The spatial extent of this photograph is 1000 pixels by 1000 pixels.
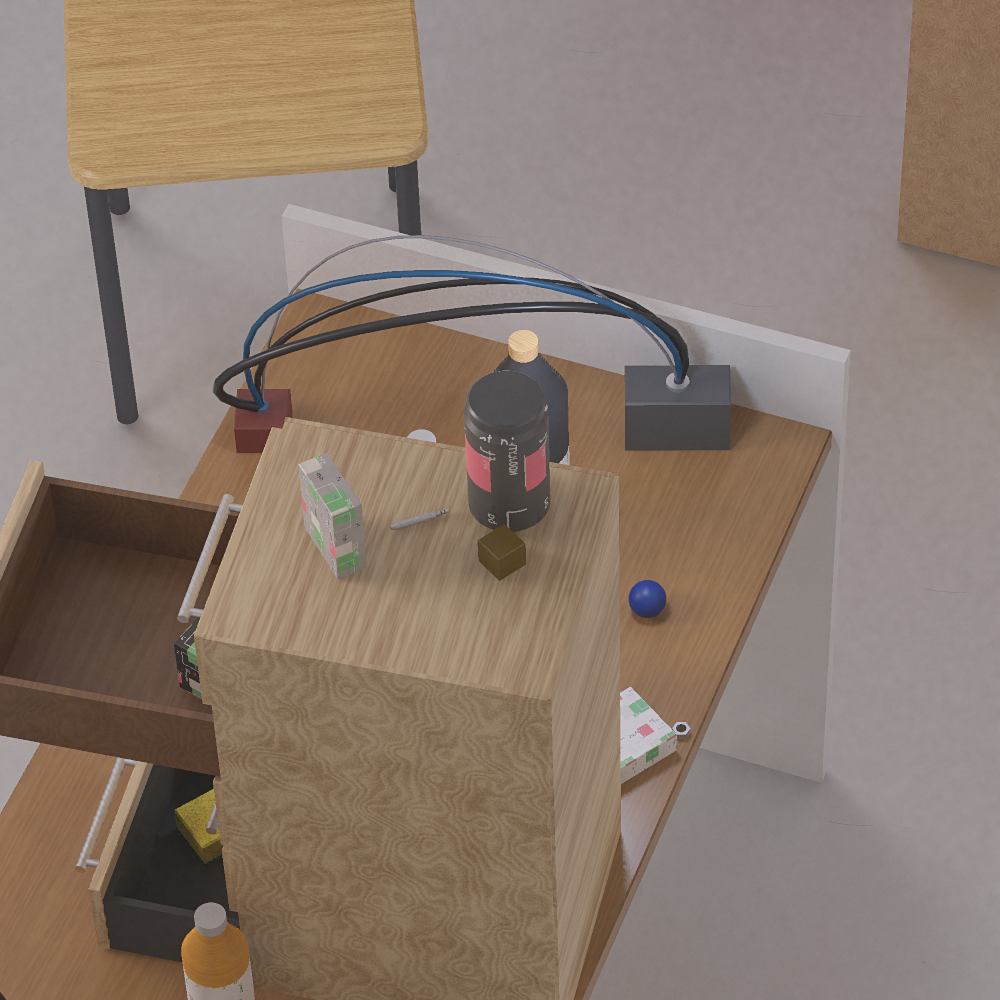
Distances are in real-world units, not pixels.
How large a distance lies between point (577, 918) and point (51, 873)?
0.55m

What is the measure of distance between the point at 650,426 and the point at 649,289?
3.537 ft

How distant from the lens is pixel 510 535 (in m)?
3.72

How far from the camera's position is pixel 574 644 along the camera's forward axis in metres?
3.71

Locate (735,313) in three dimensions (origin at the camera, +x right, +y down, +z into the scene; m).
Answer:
(0.310, -0.246, 5.534)

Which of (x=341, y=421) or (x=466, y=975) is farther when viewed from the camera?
(x=341, y=421)

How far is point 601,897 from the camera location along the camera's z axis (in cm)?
415.5

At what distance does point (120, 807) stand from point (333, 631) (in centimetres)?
51.7

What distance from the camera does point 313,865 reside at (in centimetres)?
391.4

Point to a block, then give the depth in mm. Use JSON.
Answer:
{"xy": [501, 552], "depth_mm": 3704}

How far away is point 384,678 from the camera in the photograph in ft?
12.03

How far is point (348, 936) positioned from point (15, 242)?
1897mm

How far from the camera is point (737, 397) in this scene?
4569mm

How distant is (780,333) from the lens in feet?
14.74

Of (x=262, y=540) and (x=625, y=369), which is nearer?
(x=262, y=540)

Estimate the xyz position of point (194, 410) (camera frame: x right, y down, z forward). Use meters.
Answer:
(-0.396, -0.116, 5.447)

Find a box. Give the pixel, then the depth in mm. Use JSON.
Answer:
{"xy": [332, 515], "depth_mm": 3661}

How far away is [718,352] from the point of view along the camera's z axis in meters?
4.53

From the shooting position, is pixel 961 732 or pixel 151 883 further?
pixel 961 732
